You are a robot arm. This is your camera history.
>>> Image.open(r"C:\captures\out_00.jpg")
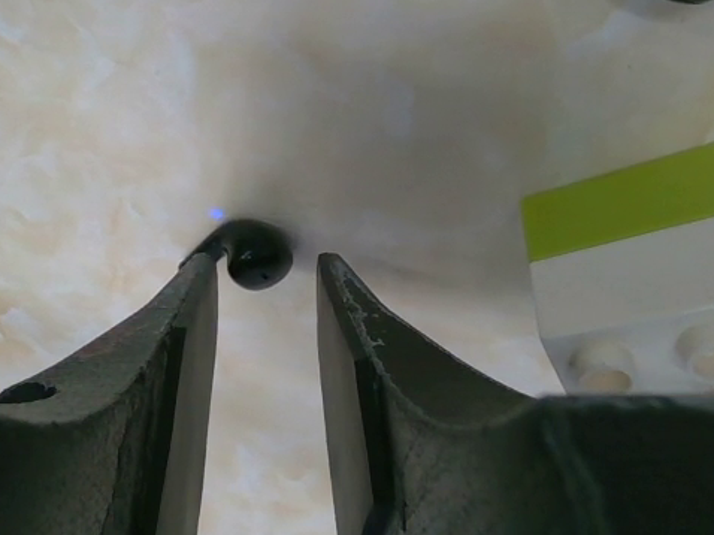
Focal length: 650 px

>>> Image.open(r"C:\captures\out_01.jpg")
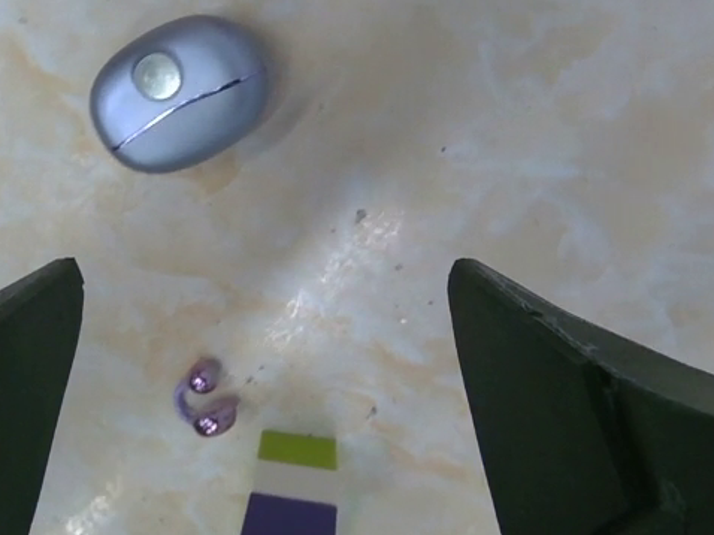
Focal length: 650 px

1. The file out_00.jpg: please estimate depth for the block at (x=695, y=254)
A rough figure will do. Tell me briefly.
Roughly 10 cm from the viewpoint.
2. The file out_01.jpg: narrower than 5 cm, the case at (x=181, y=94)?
no
